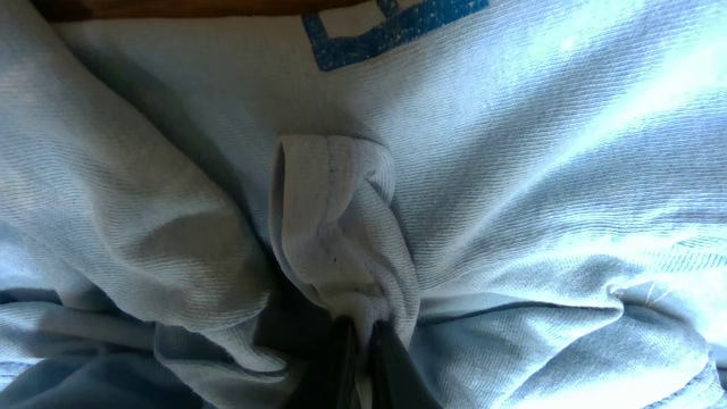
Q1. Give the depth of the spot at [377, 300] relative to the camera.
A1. 9.7cm

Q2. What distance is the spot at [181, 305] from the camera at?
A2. 9.3cm

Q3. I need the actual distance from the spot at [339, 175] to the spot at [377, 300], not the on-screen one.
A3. 3.5cm

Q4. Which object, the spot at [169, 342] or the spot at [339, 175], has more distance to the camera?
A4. the spot at [169, 342]

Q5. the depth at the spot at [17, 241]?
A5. 10.2cm

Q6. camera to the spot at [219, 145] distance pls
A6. 8.7cm

